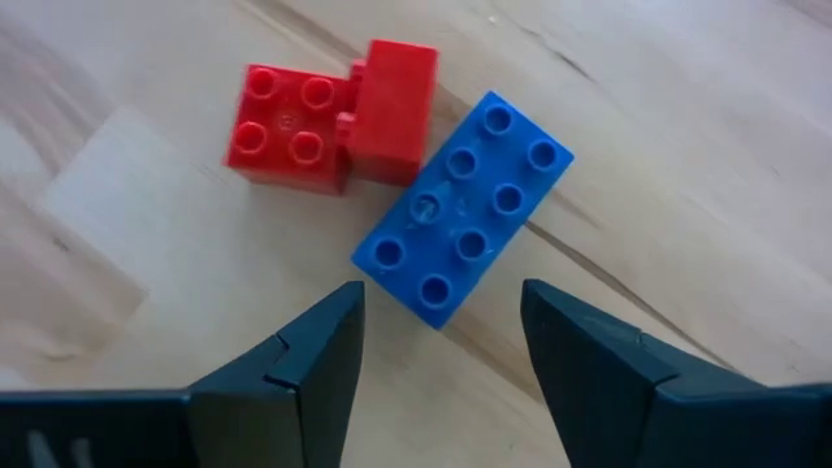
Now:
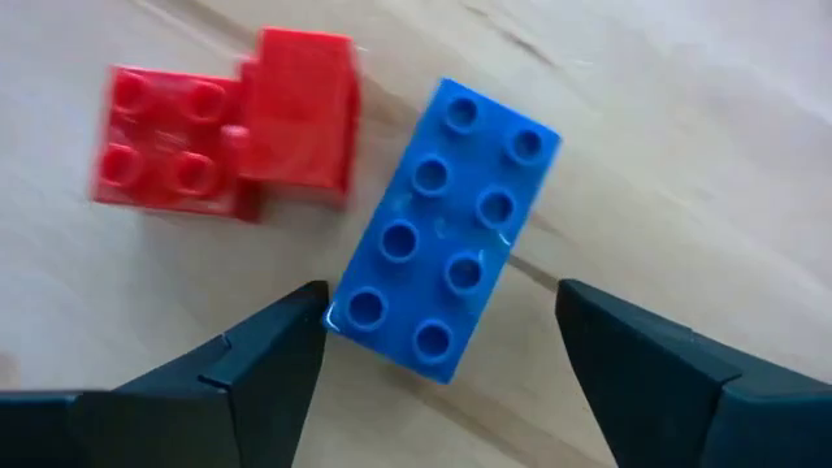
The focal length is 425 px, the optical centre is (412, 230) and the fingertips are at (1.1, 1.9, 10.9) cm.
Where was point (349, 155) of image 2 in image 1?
[423, 141]
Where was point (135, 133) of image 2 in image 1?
[265, 114]
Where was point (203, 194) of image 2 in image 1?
[312, 164]
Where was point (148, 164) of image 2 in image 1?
[273, 138]
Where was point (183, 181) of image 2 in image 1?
[298, 153]
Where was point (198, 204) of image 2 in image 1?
[306, 172]
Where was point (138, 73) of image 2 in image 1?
[272, 69]
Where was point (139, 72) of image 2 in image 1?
[273, 69]
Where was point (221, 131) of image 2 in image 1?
[331, 117]
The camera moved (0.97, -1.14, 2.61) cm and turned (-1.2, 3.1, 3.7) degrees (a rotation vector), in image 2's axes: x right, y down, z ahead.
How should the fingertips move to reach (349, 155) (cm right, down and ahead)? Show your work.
Same point in image 1: (423, 141)
Lens distortion: small
With the camera's turn undone = (423, 141) rotated by (1.2, -3.1, -3.7) degrees = (394, 132)
Parallax in x = 394 - 349 = 45 px
Pixels from centre = 394 - 412 = -18 px
Depth = (focal length * move right - pixels from centre * move ahead) / parallax = (425 * 0.97 - (-18) * 2.61) / 45 = (412.25 - (-46.98)) / 45 = 459.23 / 45 = 10.2 cm
Right of the camera = (x - centre x) * depth / focal length = (349 - 412) * 10.2 / 425 = -1.5 cm
Down from the camera = (y - centre y) * depth / focal length = (155 - 230) * 10.2 / 425 = -1.8 cm
From the fingertips = (right, down, depth) - fingertips = (-1.5, -1.8, 10.2) - (1.1, 1.9, 10.9) = (-2.6, -3.7, -0.7) cm
Between the fingers? no
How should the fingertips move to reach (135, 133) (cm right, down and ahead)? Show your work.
Same point in image 1: (265, 114)
Lens distortion: small
With the camera's turn undone = (265, 114) rotated by (1.2, -3.1, -3.7) degrees = (230, 113)
Parallax in x = 230 - 135 = 95 px
Pixels from centre = 230 - 412 = -182 px
Depth = (focal length * move right - pixels from centre * move ahead) / parallax = (425 * 0.97 - (-182) * 2.61) / 95 = (412.25 - (-475.02)) / 95 = 887.27 / 95 = 9.3 cm
Right of the camera = (x - centre x) * depth / focal length = (135 - 412) * 9.3 / 425 = -6.1 cm
Down from the camera = (y - centre y) * depth / focal length = (133 - 230) * 9.3 / 425 = -2.1 cm
From the fingertips = (right, down, depth) - fingertips = (-6.1, -2.1, 9.3) - (1.1, 1.9, 10.9) = (-7.2, -4.0, -1.6) cm
Between the fingers? no
